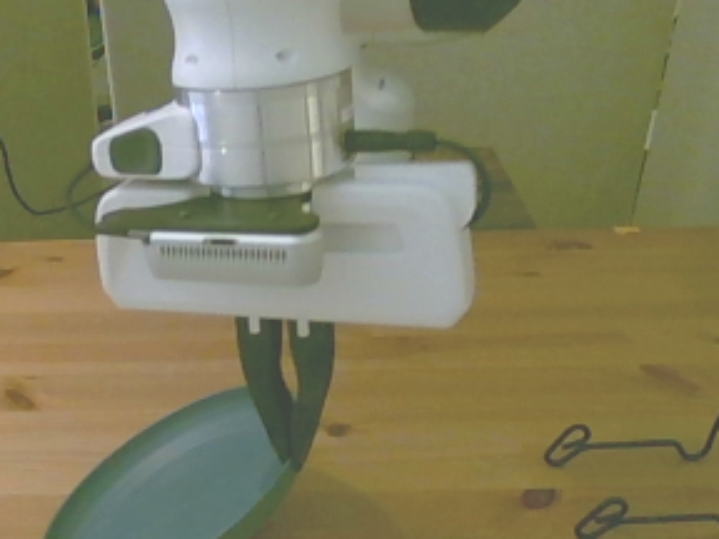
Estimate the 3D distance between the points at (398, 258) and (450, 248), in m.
0.026
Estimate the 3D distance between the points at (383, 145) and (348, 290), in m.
0.073
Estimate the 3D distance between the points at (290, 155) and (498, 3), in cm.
13.8
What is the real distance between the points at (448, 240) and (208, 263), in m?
0.126
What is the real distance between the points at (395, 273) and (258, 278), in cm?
7.2
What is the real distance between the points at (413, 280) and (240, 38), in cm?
14.1
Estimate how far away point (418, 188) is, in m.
0.447
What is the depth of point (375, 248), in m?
0.467
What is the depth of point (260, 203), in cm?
46.7
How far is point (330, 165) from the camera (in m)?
0.458
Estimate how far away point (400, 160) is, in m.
0.460
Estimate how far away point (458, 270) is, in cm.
45.7
